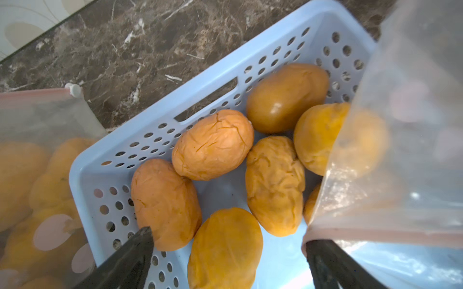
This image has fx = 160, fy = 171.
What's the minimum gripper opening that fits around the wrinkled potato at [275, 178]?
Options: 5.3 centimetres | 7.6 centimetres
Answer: 5.3 centimetres
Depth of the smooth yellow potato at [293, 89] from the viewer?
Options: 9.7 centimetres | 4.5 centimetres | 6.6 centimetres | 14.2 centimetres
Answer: 14.2 centimetres
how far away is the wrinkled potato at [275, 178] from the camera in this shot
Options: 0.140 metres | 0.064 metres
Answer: 0.140 metres
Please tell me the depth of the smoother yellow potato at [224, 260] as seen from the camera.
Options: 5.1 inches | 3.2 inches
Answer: 5.1 inches
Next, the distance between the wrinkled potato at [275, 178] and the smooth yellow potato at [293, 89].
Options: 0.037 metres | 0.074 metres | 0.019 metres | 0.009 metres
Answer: 0.074 metres
